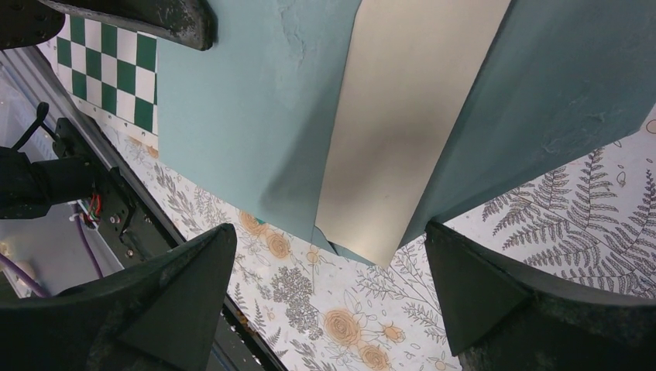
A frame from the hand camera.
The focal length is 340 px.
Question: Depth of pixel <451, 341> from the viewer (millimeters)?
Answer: 118

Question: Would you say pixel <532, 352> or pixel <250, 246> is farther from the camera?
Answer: pixel <250, 246>

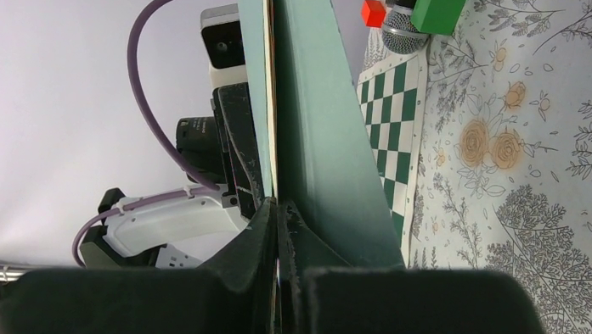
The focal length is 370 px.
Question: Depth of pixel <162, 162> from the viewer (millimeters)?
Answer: 817

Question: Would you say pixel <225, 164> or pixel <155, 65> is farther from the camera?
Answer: pixel <155, 65>

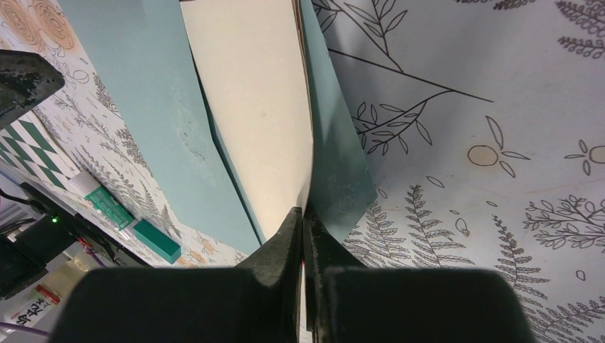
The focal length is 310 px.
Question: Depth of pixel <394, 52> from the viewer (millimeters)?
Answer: 90

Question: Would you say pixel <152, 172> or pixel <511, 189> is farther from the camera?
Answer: pixel <152, 172>

